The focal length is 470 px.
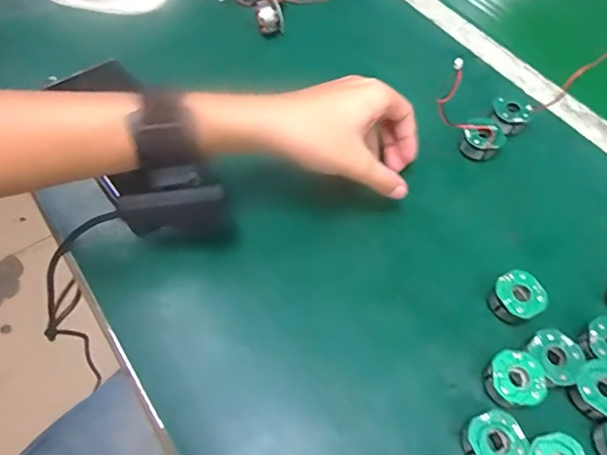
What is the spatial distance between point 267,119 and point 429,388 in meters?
0.195

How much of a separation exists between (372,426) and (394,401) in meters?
0.021

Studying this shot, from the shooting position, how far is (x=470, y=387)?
290mm

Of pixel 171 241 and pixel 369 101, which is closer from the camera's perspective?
pixel 369 101

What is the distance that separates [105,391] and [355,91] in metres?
0.389

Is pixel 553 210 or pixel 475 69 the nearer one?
pixel 553 210

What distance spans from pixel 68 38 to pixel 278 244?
1.139ft

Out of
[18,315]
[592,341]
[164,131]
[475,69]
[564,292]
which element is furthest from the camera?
[18,315]

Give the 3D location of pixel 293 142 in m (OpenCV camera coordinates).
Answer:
(-0.006, -0.051, 0.281)

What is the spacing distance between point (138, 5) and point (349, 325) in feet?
1.304

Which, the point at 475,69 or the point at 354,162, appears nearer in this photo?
the point at 354,162

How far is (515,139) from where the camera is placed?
0.397 metres

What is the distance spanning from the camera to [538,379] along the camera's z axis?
27.5 centimetres

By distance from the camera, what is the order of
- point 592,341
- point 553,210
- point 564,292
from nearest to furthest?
point 592,341, point 564,292, point 553,210

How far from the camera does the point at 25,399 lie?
3.501 ft

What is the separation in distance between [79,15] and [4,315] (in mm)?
900

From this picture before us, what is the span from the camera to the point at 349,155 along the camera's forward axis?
0.949ft

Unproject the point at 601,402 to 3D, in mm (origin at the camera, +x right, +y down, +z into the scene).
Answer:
(171, 100, 268)

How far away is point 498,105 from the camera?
15.46 inches

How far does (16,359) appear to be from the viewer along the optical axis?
3.534 ft

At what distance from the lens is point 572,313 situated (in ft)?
1.040

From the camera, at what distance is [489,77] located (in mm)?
437

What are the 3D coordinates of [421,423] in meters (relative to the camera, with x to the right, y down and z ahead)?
(0.073, 0.122, 0.291)
